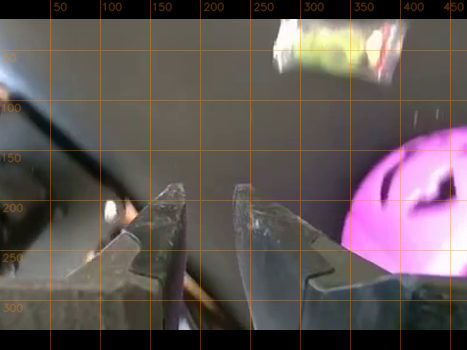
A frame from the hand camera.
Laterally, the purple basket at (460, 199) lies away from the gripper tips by 11 centimeters right.
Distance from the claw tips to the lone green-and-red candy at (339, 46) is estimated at 19 centimeters.
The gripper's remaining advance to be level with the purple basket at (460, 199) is 4 centimeters.
